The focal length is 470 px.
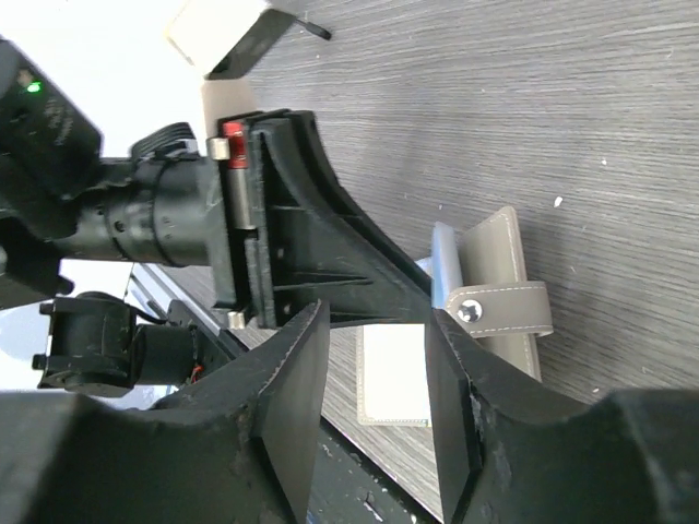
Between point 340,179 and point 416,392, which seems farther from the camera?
point 340,179

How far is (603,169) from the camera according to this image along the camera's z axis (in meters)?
0.226

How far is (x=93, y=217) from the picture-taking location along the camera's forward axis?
234 millimetres

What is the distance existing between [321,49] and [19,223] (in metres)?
0.310

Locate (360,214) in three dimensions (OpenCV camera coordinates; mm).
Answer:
(7, -25, 249)

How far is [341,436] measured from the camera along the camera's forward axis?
34.0 cm

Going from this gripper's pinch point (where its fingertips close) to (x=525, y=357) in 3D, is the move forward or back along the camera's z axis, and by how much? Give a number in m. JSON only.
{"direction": "forward", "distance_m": 0.048}

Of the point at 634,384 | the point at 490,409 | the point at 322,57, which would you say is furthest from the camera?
the point at 322,57

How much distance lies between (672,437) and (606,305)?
20.8cm

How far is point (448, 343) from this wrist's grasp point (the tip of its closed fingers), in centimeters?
4.6

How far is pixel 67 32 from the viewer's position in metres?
0.621

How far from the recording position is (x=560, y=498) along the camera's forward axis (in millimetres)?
44

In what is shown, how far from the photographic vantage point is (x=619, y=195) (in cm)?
21.7

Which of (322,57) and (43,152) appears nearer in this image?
(43,152)

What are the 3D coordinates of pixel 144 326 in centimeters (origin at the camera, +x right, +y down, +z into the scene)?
(-20.6, 6.6, 49.0)

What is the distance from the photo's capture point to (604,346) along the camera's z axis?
0.692 feet

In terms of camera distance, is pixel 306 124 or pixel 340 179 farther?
pixel 340 179

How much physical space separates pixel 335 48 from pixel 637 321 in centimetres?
34.9

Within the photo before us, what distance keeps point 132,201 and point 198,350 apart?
1.009ft

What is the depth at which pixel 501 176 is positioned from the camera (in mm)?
271

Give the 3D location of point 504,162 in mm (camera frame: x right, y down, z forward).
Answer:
(91, -59, 272)

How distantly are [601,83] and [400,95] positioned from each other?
0.153 meters

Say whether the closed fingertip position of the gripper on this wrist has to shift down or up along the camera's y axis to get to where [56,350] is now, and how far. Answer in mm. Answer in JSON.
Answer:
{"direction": "down", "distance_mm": 57}

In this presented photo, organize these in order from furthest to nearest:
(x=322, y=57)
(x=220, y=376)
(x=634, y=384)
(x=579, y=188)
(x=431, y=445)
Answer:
(x=322, y=57) → (x=431, y=445) → (x=579, y=188) → (x=634, y=384) → (x=220, y=376)

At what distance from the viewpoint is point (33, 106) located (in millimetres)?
191

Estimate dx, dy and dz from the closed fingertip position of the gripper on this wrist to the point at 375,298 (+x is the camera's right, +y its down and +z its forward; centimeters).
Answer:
(0.6, 0.1, 8.6)
